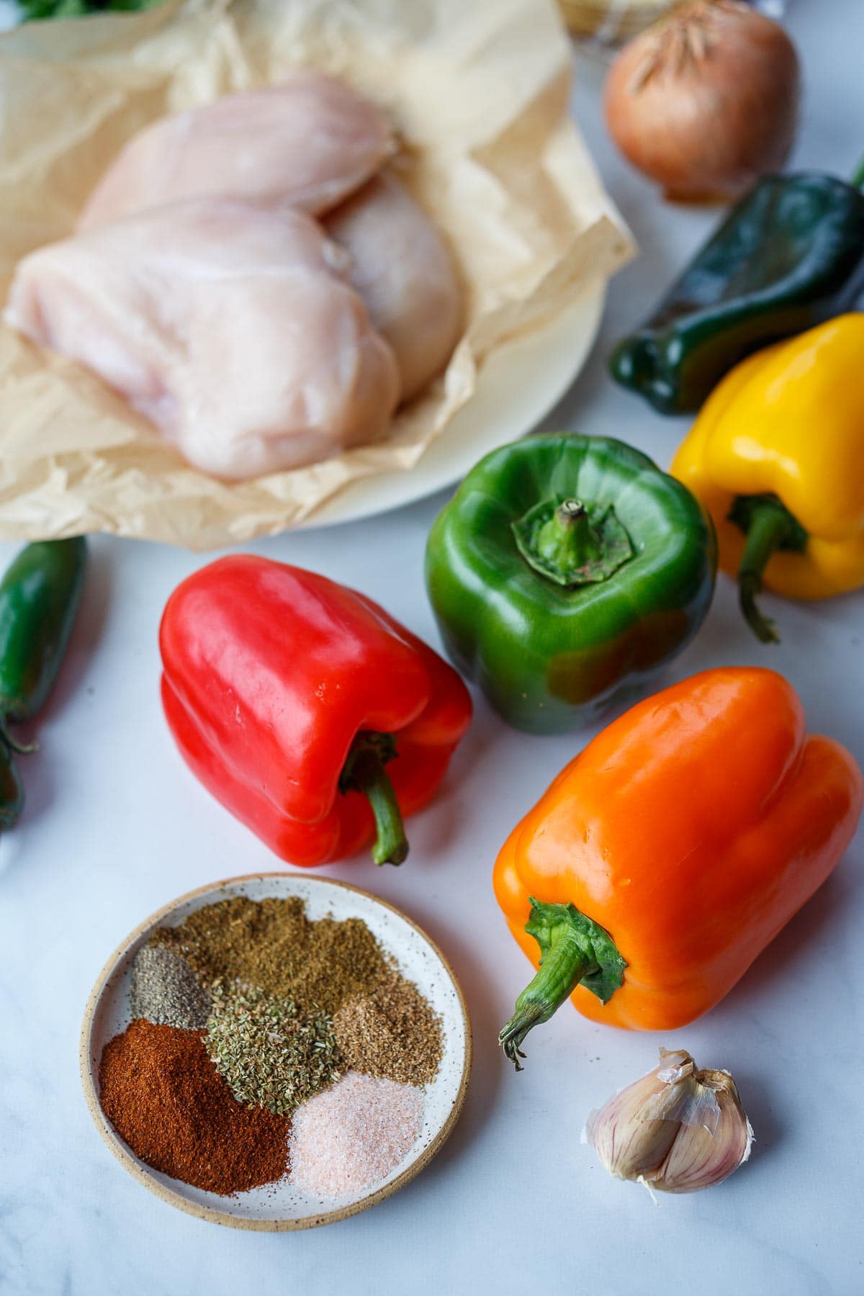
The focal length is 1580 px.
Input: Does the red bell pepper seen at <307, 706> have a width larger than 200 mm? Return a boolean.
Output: False
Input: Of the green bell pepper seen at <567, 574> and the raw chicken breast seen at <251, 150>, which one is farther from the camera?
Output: raw chicken breast
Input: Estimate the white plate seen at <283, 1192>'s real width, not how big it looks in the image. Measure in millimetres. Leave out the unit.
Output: 109
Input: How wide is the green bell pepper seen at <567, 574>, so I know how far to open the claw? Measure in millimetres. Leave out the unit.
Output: 86
